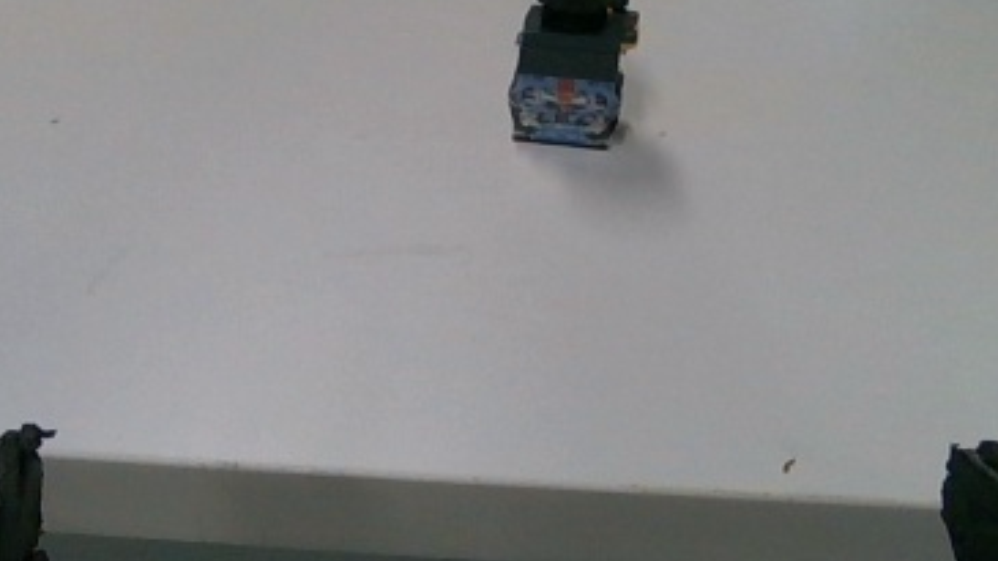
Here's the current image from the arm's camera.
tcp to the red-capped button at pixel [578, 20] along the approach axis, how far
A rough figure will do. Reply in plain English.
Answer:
Moving straight along its axis, the tool tip reaches the level of the red-capped button at pixel [578, 20] after 10 inches.
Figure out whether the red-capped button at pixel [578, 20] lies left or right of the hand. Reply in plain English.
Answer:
Horizontally, the red-capped button at pixel [578, 20] is offset from the gripper to the right.
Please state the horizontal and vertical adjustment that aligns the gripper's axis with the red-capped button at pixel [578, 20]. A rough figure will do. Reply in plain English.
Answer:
In the gripper's own frame, pointing the fingers straight at the red-capped button at pixel [578, 20] calls for a shift of 2 inches right and 2 inches down.
